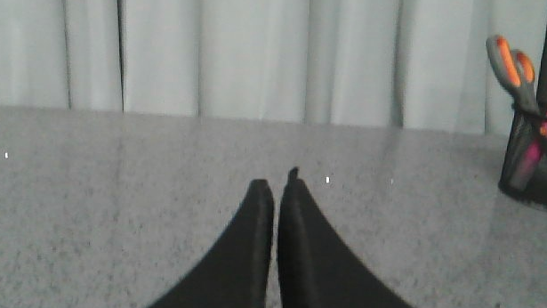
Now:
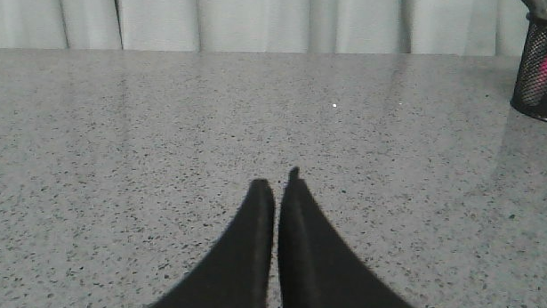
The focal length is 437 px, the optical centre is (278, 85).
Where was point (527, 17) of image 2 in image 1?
[513, 106]
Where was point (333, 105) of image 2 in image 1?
[327, 179]
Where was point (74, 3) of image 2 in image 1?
[81, 65]
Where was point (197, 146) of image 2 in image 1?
[191, 218]
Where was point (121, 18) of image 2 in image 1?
[125, 81]
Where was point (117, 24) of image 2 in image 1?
[121, 87]
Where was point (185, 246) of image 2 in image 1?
out of view
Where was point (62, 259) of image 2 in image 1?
out of view
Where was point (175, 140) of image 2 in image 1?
[171, 210]
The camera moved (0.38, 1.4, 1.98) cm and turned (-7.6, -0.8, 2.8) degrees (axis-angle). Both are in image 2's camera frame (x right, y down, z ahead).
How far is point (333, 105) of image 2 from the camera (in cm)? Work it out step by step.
Match in image 1: (327, 179)
Lens distortion: small
Without the rotation = (327, 179) rotated by (7.6, 0.8, -2.8) degrees = (335, 117)
Shift in y = 117 - 105 = 12 px
Pixels from centre = 117 - 85 = 32 px
Depth = (focal length × move down - pixels from centre × move ahead) / shift = (437 × 1.4 - 32 × 1.98) / 12 = (611.8 - 63.36) / 12 = 548.44 / 12 = 45.7 cm
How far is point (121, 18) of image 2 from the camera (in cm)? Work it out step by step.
Match in image 1: (125, 81)
Lens distortion: small
Without the rotation = (125, 81) rotated by (7.6, 0.8, -2.8) degrees = (129, 30)
Shift in y = 30 - 18 = 12 px
Pixels from centre = 30 - 85 = -55 px
Depth = (focal length × move down - pixels from centre × move ahead) / shift = (437 × 1.4 - (-55) × 1.98) / 12 = (611.8 - (-108.9)) / 12 = 720.7 / 12 = 60.1 cm
